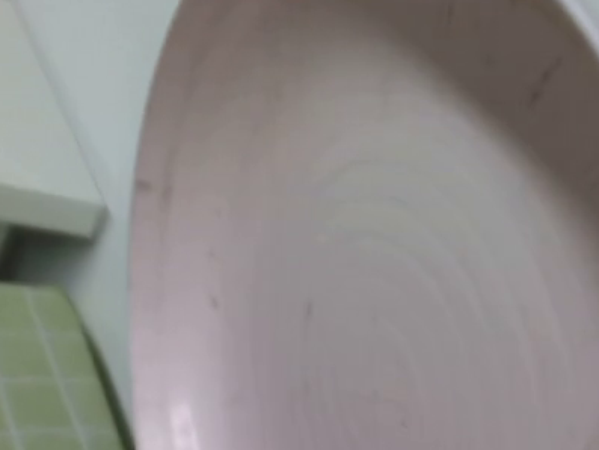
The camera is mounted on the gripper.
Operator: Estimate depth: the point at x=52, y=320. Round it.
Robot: Approx. 62 centimetres
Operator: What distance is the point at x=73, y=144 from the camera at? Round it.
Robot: Approx. 83 centimetres
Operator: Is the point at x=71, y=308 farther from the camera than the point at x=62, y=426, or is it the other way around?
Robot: The point at x=71, y=308
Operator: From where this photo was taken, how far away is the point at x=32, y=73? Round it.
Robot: Approx. 92 centimetres
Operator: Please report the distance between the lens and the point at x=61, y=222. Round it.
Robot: Approx. 76 centimetres
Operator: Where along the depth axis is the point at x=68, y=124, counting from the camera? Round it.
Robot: Approx. 86 centimetres
